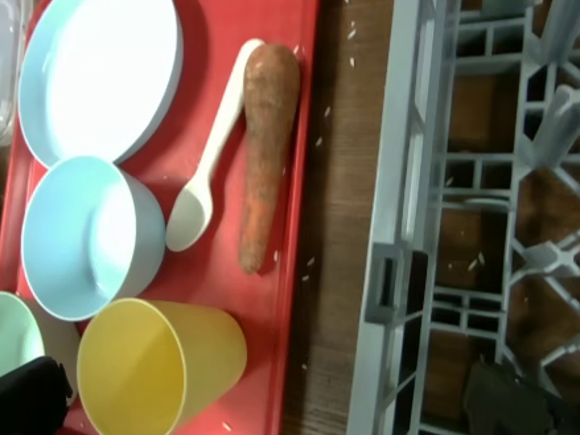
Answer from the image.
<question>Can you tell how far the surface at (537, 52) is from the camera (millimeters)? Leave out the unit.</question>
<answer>218</answer>
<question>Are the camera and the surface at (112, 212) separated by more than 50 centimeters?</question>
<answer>No.</answer>
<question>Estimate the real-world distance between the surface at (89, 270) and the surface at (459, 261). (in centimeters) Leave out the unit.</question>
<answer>27.9</answer>
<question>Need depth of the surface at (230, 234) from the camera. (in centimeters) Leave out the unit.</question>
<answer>29.8</answer>
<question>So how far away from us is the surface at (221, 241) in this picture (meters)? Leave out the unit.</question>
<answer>0.301</answer>
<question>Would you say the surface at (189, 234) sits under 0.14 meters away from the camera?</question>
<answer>No.</answer>
